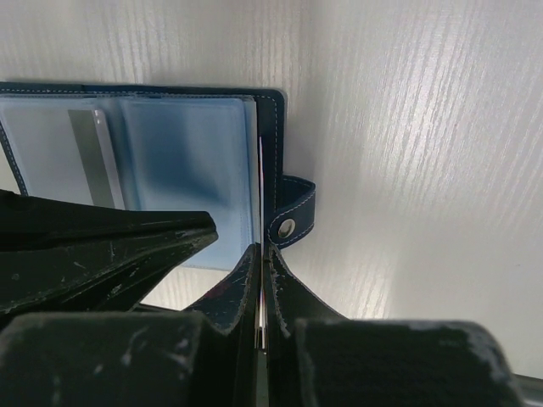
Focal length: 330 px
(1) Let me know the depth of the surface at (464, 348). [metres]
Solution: 0.032 m
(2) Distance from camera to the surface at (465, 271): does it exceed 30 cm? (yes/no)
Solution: No
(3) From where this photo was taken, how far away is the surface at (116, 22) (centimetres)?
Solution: 15.2 cm
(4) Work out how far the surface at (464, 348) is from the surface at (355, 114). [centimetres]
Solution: 13.2 cm
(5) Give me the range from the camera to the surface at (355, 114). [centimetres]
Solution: 15.0 cm
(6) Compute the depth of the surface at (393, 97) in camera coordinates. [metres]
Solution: 0.144 m
